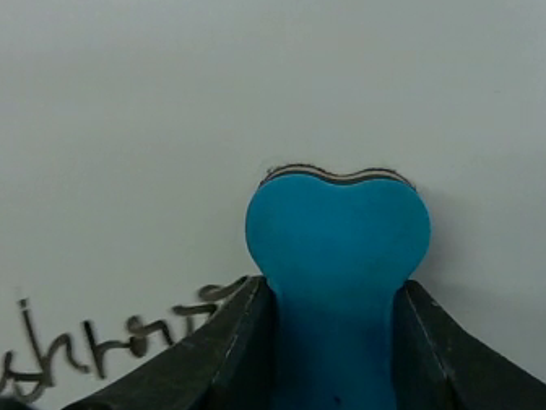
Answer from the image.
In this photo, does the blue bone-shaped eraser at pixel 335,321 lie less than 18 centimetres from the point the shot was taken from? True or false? true
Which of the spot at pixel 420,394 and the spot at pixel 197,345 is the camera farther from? the spot at pixel 197,345
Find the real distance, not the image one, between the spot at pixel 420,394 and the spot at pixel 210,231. about 8.8 centimetres
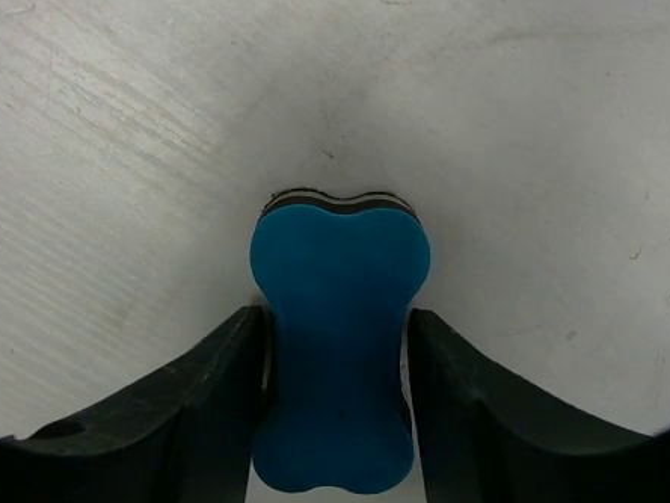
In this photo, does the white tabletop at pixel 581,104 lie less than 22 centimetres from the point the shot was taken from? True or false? true
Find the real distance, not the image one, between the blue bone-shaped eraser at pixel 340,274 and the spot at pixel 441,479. about 4.6 centimetres
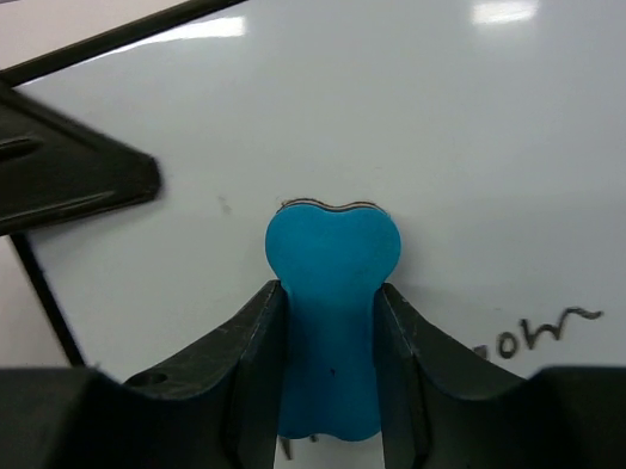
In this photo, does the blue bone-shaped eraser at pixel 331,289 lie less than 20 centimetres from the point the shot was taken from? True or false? true
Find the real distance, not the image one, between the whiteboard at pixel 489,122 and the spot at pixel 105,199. about 12.4 centimetres
